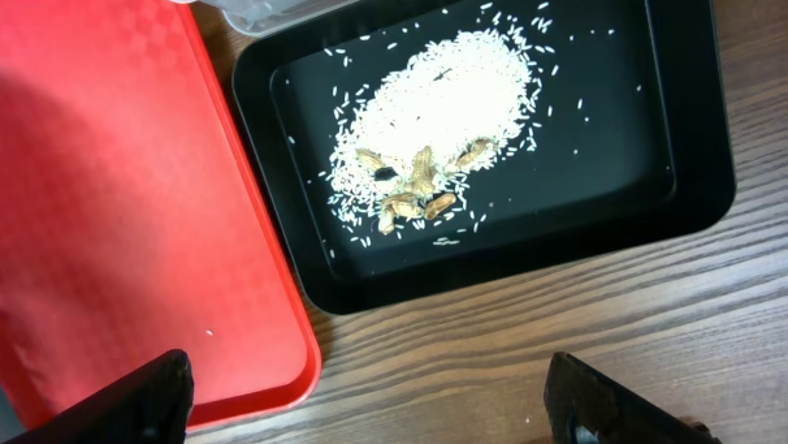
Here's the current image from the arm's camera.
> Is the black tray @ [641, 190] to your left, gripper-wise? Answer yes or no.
no
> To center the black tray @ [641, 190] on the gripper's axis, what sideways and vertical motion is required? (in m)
0.184 meters to the right; 0.030 meters down
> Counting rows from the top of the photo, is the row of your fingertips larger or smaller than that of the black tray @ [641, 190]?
larger
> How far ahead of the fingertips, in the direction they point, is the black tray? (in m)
0.194 meters
